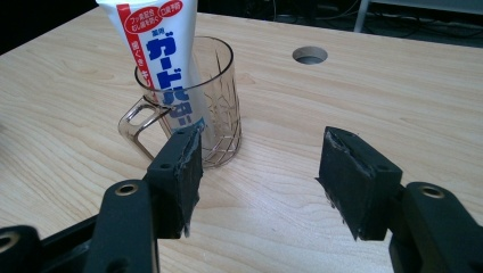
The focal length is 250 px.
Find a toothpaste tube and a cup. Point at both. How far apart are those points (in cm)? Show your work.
Toothpaste tube: at (153, 23), depth ≈ 15.1 cm
Cup: at (210, 94), depth ≈ 17.7 cm
Difference in the image plane ≈ 5.1 cm
Depth difference = 17.7 − 15.1 = 2.6 cm
Straight-line distance = √(difference in the image plane² + depth difference²) = √(5.1² + 2.6²) = 5.7 cm
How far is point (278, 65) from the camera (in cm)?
34.6
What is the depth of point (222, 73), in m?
0.17
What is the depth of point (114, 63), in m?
0.40
